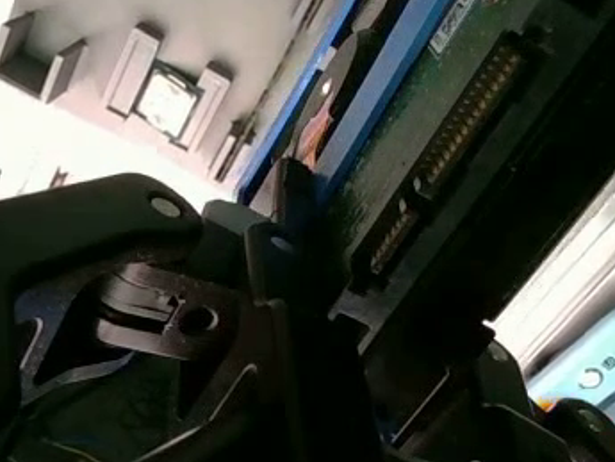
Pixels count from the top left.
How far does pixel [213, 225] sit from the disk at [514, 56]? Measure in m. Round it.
approximately 0.06 m

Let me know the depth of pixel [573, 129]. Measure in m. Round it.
approximately 0.11 m

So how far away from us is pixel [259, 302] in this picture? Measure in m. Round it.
approximately 0.11 m

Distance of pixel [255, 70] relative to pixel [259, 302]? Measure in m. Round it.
approximately 0.35 m

